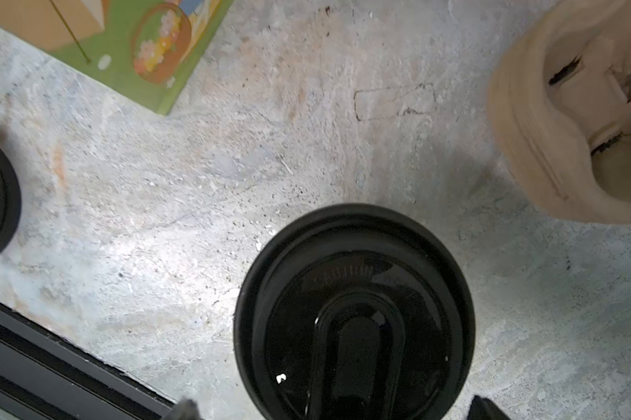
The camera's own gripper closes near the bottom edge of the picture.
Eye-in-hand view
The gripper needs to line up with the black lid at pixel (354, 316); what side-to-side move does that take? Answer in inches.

0.3 in right.

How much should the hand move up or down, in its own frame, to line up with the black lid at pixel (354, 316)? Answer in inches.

0.4 in up.

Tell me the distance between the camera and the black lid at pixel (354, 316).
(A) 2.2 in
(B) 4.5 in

B

